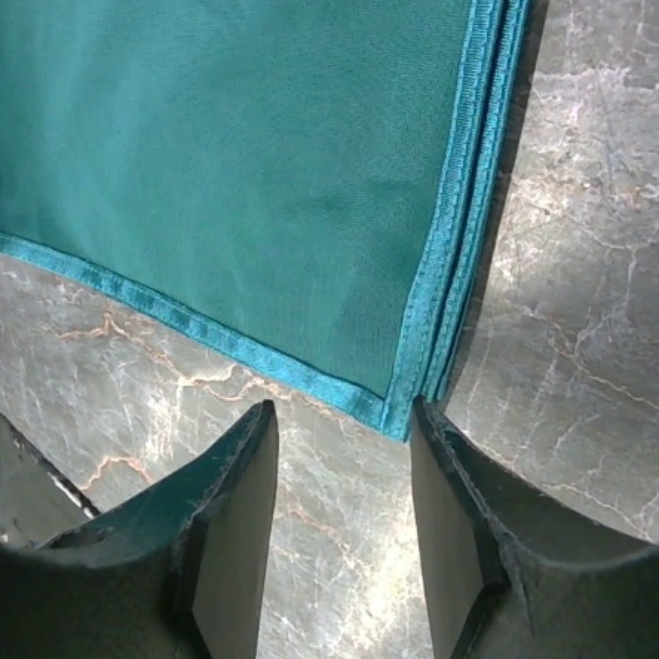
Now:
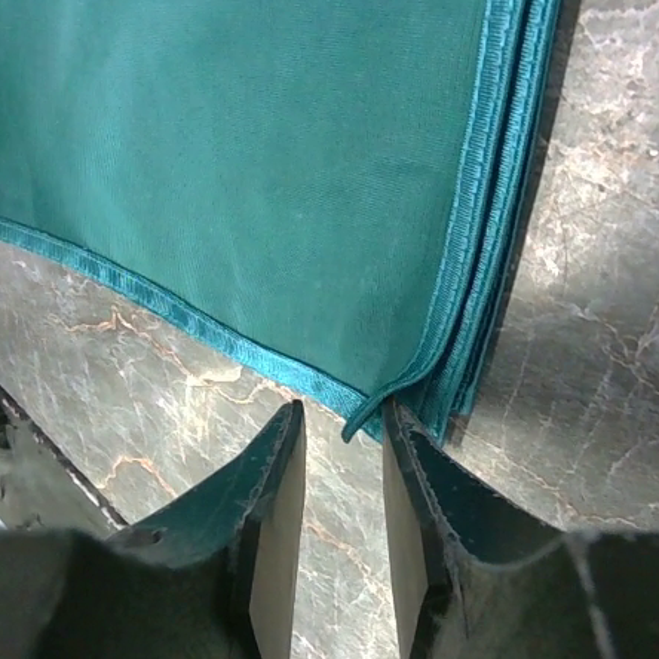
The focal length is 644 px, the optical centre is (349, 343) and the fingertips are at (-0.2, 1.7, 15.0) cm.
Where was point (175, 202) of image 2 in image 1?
[179, 216]
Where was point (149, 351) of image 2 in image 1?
[141, 354]
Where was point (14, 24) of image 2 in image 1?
[24, 53]
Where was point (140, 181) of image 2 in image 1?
[144, 198]
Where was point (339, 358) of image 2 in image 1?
[330, 354]
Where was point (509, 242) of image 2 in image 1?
[473, 255]
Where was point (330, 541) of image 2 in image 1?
[312, 523]
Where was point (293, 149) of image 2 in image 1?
[291, 169]
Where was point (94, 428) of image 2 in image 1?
[80, 430]
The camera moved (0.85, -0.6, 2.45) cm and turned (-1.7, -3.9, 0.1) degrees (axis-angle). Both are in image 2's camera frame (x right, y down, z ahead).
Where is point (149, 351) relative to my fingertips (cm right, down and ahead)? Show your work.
Same point in image 1: (141, 354)
Lens distortion: small
Corrected for the turn = (141, 354) rotated by (1.7, 3.9, -0.1) degrees = (188, 335)
Parallax in x = 188 - 149 = 39 px
Pixels from centre = 188 - 349 = -161 px
Depth = (focal length * move right - pixels from centre * move ahead) / parallax = (644 * 0.85 - (-161) * 2.45) / 39 = (547.4 - (-394.45)) / 39 = 941.85 / 39 = 24.2 cm
Right of the camera = (x - centre x) * depth / focal length = (149 - 349) * 24.2 / 644 = -7.5 cm
Down from the camera = (y - centre y) * depth / focal length = (351 - 343) * 24.2 / 644 = 0.3 cm
From the fingertips = (right, down, depth) - fingertips = (-7.5, 0.3, 24.2) - (-0.2, 1.7, 15.0) = (-7.3, -1.4, 9.2) cm
If I closed now, would that point be between the fingertips? no
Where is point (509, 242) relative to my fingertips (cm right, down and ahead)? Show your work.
Same point in image 1: (473, 255)
Lens distortion: small, but the shift is too small to rely on once the turn is undone
Depth by eye: about 13.0 cm
Right of the camera = (x - centre x) * depth / focal length = (509 - 349) * 13.0 / 644 = 3.2 cm
Down from the camera = (y - centre y) * depth / focal length = (242 - 343) * 13.0 / 644 = -2.0 cm
From the fingertips = (right, down, depth) - fingertips = (3.2, -2.0, 13.0) - (-0.2, 1.7, 15.0) = (3.4, -3.7, -2.0) cm
If I closed now, would that point be between the fingertips? no
